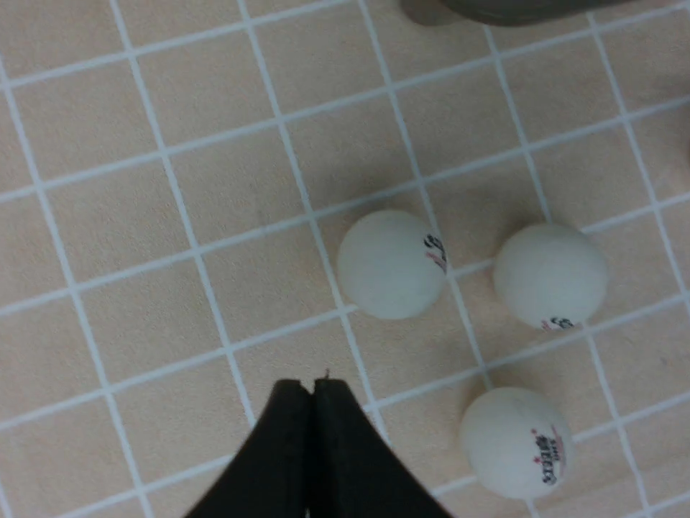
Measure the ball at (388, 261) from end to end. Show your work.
Actual span ≈ 4.0 cm
Opposite edges: (352, 226), (431, 304)
Apparent span = √((431 − 352)² + (304 − 226)²) = 111 px
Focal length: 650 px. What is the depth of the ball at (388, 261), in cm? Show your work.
Distance = focal length × actual span / apparent span = 650 × 4.0 / 111 = 23.4 cm
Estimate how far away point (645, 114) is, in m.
0.28
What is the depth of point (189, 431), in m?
0.25
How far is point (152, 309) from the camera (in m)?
0.25
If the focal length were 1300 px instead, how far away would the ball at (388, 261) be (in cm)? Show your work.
Distance = focal length × actual span / apparent span = 1300 × 4.0 / 111 = 46.8 cm
